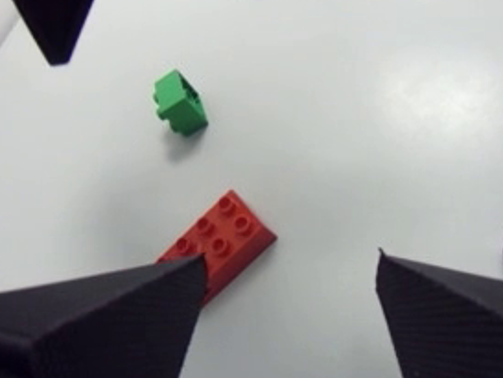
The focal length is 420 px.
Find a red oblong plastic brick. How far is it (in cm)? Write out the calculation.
Pixel: (227, 235)
Edge pixels: (194, 224), (241, 270)
Apparent size = √((241 − 194)² + (270 − 224)²) = 66 px
Real size ≈ 3.5 cm
Distance = focal length × real size / apparent size = 420 × 3.5 / 66 = 22.3 cm
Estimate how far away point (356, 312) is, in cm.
18.8
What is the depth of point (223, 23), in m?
0.330
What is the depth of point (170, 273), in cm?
9.3
